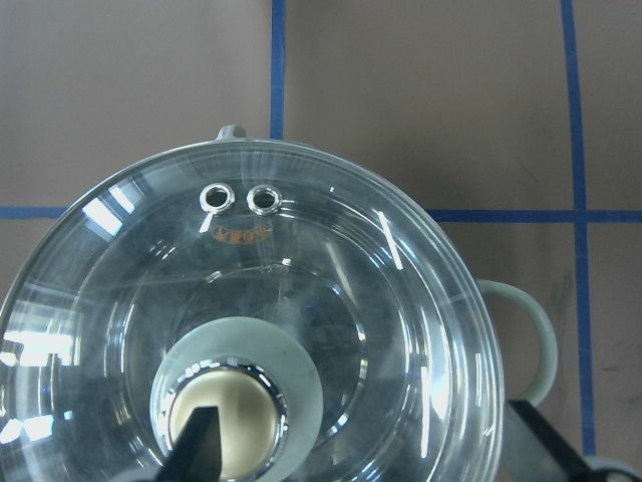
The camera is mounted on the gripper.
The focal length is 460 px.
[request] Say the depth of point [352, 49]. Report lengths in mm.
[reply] The depth is 372 millimetres.
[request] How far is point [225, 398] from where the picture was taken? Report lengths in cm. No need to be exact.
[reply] The camera is 16 centimetres from point [225, 398].
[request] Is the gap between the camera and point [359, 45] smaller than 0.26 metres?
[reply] No
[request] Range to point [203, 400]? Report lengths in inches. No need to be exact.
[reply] 6 inches.
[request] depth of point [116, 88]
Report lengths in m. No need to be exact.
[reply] Depth: 0.36 metres.
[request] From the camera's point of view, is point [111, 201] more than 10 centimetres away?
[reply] Yes
